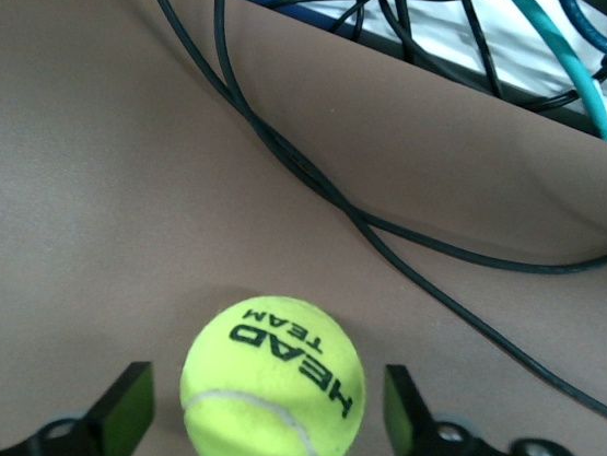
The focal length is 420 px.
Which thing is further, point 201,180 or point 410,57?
point 410,57

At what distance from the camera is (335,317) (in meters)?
0.20

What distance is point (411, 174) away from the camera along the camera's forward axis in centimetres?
20.9

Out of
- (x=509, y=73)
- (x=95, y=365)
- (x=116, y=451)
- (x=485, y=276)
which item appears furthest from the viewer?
(x=509, y=73)

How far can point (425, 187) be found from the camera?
0.687 feet

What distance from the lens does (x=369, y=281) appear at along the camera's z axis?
201mm

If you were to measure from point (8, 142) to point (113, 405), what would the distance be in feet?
0.43

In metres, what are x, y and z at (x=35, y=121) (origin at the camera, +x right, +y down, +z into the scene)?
(-0.119, -0.047, 0.185)

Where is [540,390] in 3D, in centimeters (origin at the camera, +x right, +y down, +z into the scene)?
(11.7, 8.0, 20.9)

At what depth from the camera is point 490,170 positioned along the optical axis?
0.21m

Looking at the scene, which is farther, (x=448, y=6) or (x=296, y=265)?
(x=448, y=6)

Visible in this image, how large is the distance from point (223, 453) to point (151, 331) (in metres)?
0.07

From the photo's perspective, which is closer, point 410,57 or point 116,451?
point 116,451

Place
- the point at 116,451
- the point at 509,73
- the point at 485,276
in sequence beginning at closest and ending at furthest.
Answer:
the point at 116,451 → the point at 485,276 → the point at 509,73

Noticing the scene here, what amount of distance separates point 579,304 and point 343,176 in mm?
138

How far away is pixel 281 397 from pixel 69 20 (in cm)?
19.0

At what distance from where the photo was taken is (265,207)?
0.646 ft

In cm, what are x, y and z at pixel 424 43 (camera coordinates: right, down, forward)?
(6.5, -10.0, 22.6)

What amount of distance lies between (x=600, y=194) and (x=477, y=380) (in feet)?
0.39

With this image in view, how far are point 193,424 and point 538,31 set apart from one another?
0.763 feet

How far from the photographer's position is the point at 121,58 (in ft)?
0.63

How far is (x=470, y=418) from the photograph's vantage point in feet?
0.66

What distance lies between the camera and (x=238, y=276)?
19.2 centimetres
